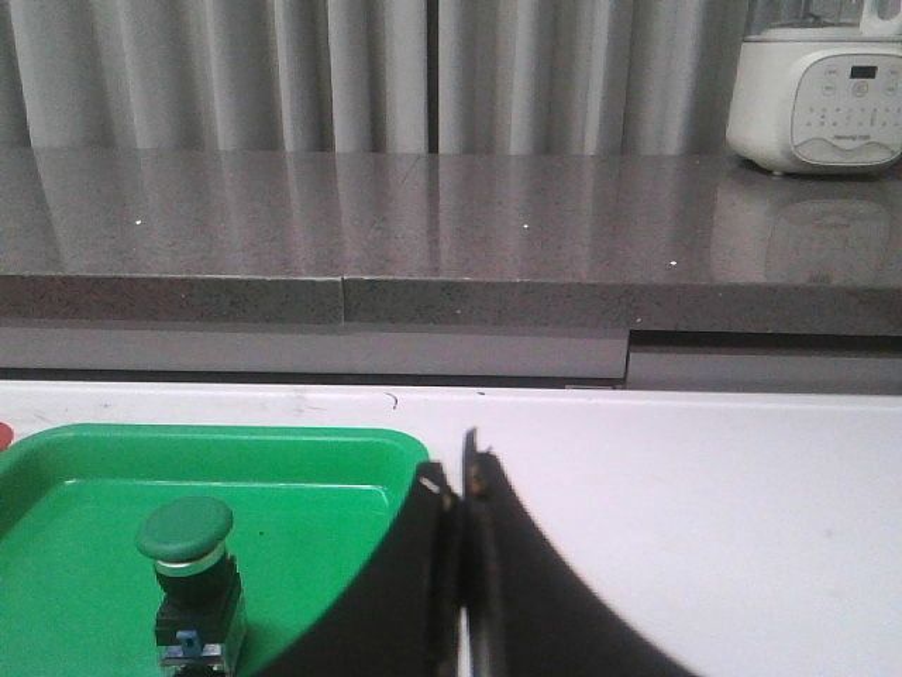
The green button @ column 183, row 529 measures 3.7 centimeters across.
